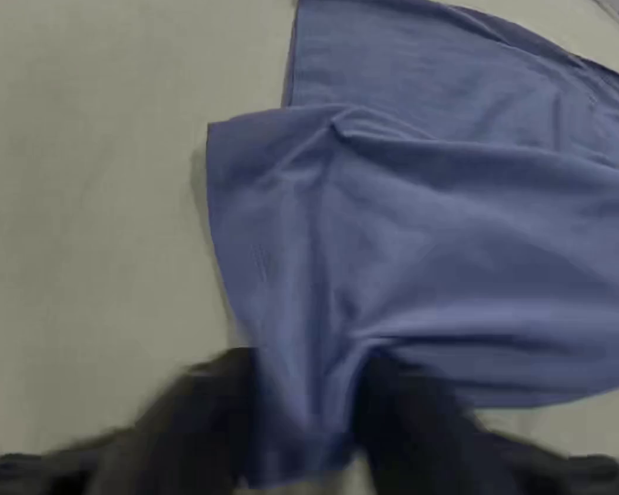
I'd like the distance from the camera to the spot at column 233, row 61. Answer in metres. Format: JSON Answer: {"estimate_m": 0.190}
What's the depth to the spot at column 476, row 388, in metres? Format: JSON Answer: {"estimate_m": 0.157}
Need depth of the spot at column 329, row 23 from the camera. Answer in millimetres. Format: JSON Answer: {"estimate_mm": 232}
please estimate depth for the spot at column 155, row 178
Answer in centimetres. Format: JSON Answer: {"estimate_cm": 14.7}
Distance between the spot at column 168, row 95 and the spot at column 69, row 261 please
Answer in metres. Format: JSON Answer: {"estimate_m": 0.110}
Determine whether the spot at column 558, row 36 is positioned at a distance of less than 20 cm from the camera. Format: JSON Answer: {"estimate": false}
